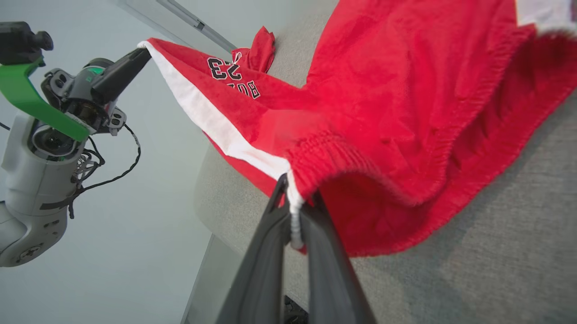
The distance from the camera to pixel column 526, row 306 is 3.9 inches.
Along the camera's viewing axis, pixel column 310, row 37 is 15.0 inches out.
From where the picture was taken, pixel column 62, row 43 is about 23.2 inches away.
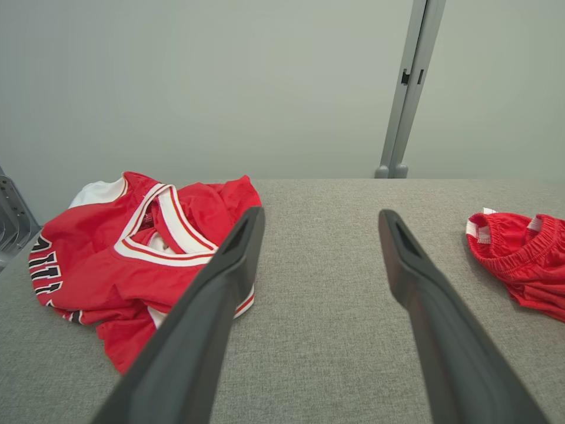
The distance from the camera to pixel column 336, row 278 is 11.1 inches.
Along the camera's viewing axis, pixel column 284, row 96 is 23.9 inches out.
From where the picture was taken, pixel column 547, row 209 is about 14.8 inches away.
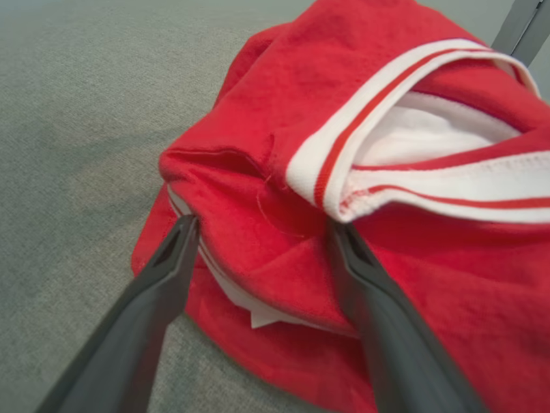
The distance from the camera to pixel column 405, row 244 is 4.1 inches.
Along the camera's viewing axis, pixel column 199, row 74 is 9.9 inches out.
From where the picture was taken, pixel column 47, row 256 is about 5.7 inches away.
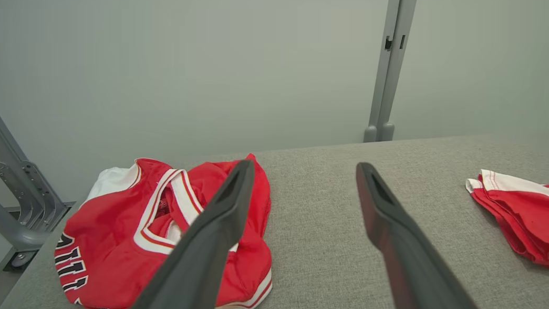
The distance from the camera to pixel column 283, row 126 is 26.7 inches.
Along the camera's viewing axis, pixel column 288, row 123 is 26.6 inches out.
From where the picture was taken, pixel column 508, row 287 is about 8.2 inches away.
